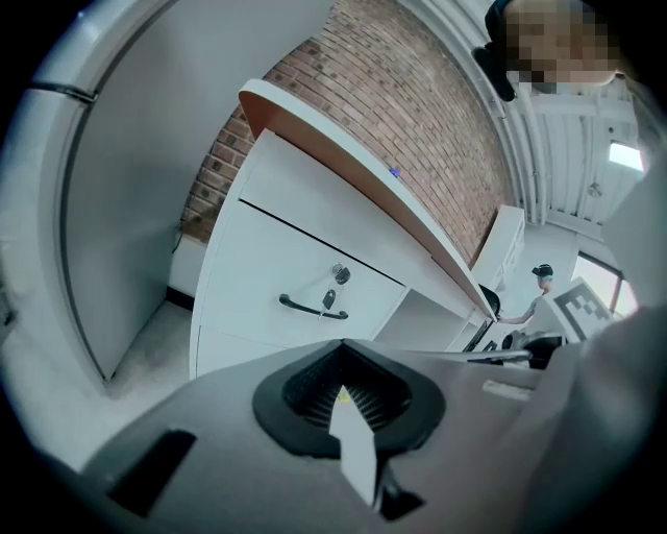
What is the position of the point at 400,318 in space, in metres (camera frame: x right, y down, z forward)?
(0.335, 0.295, 0.788)

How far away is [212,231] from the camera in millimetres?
545

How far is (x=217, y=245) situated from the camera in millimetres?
147

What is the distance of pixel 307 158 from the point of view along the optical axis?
5.74 inches

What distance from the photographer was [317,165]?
152mm

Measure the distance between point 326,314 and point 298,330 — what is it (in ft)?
0.175

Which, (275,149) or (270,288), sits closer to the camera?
(275,149)

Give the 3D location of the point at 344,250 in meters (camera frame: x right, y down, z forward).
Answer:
(0.008, -0.017, 0.203)

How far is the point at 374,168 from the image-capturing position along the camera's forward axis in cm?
11.7

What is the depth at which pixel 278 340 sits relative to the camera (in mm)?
222

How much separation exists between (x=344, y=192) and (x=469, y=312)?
66.6 cm

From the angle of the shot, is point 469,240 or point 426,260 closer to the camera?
point 426,260

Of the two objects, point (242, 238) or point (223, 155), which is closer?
point (242, 238)

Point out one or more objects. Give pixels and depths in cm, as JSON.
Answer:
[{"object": "black handle", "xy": [311, 308], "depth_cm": 21.8}, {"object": "lock", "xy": [339, 274], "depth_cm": 19.2}]

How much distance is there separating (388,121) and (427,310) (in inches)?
37.80

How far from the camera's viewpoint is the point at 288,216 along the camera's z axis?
0.163m

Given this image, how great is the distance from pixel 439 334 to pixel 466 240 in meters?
1.057

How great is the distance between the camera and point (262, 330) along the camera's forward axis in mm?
205
